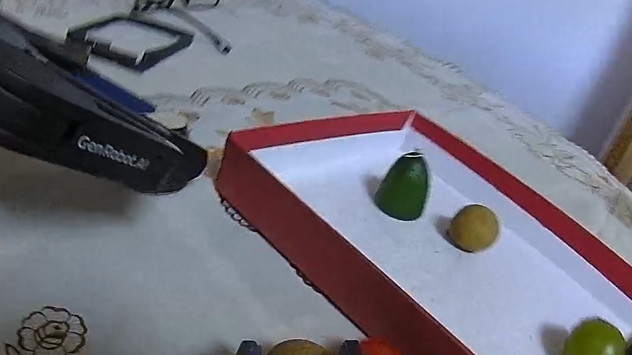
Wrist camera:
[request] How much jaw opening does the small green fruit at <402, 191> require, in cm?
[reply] 2.8
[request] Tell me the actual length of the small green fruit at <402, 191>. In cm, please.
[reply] 4.2
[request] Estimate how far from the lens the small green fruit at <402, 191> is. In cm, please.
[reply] 28.8
